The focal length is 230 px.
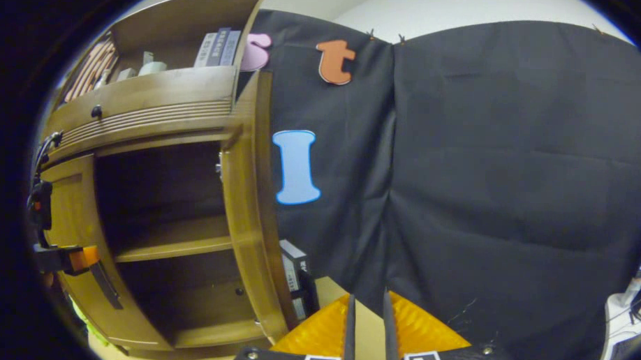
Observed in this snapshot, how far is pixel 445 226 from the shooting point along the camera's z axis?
744 millimetres

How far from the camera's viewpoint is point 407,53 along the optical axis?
86.2 cm

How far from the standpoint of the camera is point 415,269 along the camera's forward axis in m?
0.91

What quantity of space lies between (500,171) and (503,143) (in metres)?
0.11

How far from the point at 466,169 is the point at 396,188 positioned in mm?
354

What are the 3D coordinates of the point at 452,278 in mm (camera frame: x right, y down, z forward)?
(512, 440, 695)

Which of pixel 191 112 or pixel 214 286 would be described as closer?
pixel 191 112

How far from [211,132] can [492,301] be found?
1017 millimetres

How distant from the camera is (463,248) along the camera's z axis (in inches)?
26.18

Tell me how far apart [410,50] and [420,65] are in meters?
0.14

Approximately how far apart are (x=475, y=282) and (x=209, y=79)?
3.412 feet

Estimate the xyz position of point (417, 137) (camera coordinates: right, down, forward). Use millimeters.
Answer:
(394, -209, 856)

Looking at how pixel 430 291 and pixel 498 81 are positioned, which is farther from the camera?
pixel 430 291

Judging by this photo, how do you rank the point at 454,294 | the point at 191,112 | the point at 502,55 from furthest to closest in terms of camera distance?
the point at 454,294, the point at 502,55, the point at 191,112

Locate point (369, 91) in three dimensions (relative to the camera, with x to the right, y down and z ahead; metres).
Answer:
(0.206, -0.466, 0.940)

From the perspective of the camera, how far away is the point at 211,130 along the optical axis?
0.34 metres

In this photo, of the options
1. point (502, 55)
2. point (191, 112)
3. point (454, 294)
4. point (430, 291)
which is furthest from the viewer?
point (430, 291)

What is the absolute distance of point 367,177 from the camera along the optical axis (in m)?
0.98

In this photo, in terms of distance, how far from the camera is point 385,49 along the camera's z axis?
961 mm

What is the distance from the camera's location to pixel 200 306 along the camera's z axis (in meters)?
0.50

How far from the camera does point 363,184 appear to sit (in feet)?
3.18

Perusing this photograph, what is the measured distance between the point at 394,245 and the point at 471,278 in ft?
1.47

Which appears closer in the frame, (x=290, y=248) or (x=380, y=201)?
(x=290, y=248)
